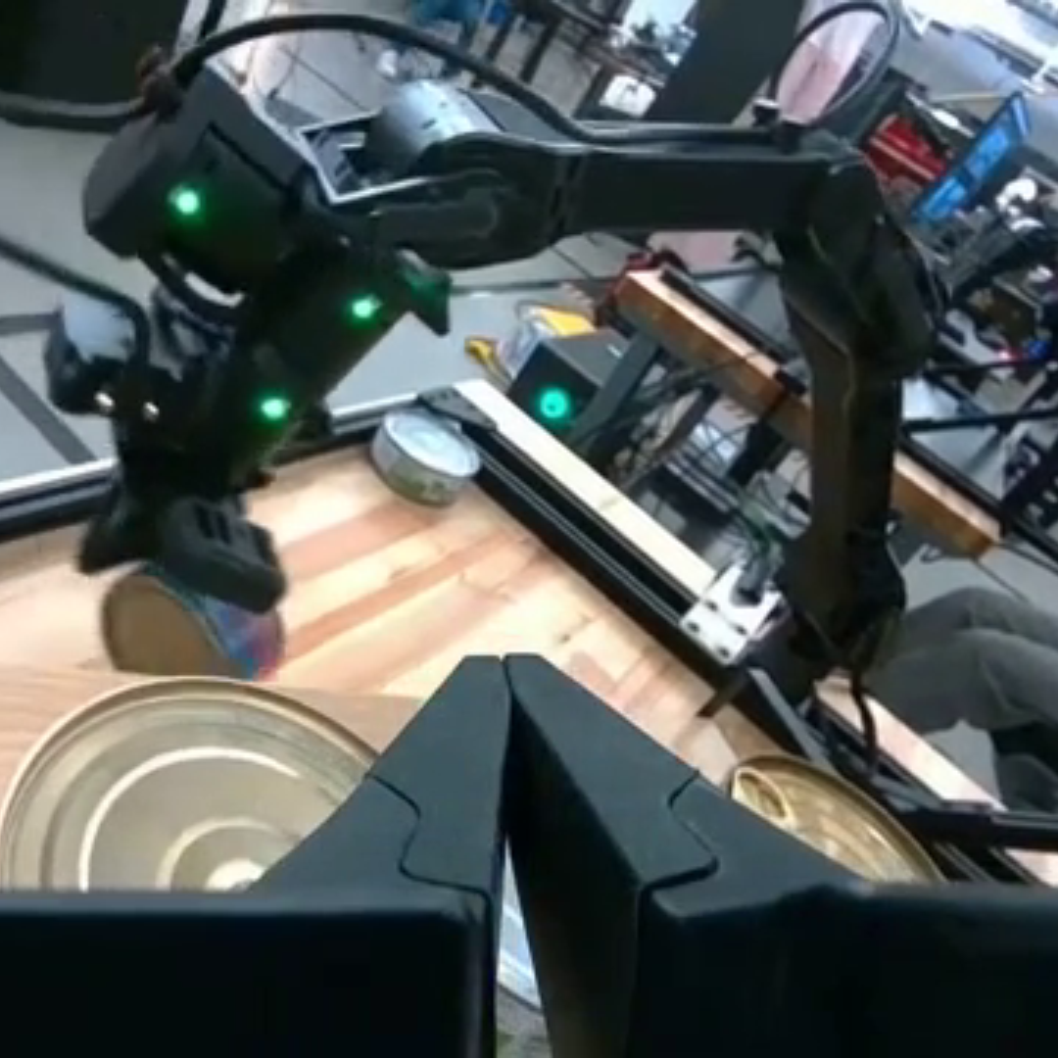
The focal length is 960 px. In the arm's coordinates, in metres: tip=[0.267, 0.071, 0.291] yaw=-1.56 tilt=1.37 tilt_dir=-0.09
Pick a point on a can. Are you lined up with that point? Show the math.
Can: pixel (230, 642)
Where the gripper would land if lowered straight down: below the picture
Error right in the picture ≈ 0.000 m
Error up in the picture ≈ 0.237 m
Picture right, in the arm's axes = (cos(yaw), sin(yaw)) = (cos(-1.56), sin(-1.56)) = (0.011, -1.000)
Picture up, in the arm's axes = (-sin(yaw), cos(yaw)) = (1.000, 0.011)
Move = error right × picture right + error up × picture up = 0.000 × (0.011, -1.000) + 0.237 × (1.000, 0.011) = (0.237, 0.003) m
Target = tip + move = (0.267, 0.071) + (0.237, 0.003) = (0.504, 0.074) m
Distance to move = √(0.237² + 0.003²) = 0.237 m
Lined up (within 0.02 m)? 0.237 ≥ 0.02, so no
